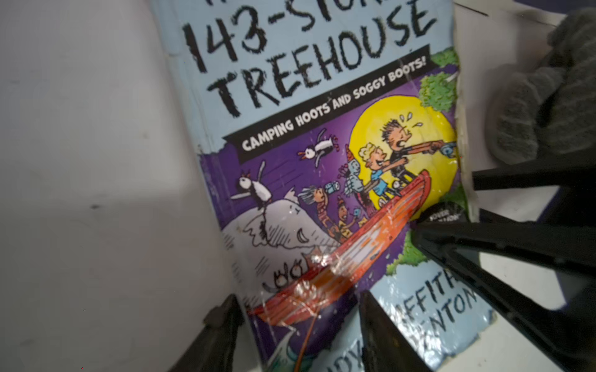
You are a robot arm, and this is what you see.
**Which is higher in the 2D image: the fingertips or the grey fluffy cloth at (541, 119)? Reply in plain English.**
The grey fluffy cloth at (541, 119) is higher in the 2D image.

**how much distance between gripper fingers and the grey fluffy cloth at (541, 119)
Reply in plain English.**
Estimated at 8.2 in.

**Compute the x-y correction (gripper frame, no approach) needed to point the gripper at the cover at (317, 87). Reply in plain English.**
The gripper should go 0.4 in right and 3.2 in up.

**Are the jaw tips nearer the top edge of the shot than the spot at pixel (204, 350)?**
Yes.

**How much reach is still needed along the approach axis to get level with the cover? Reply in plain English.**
Roughly 1.7 in.

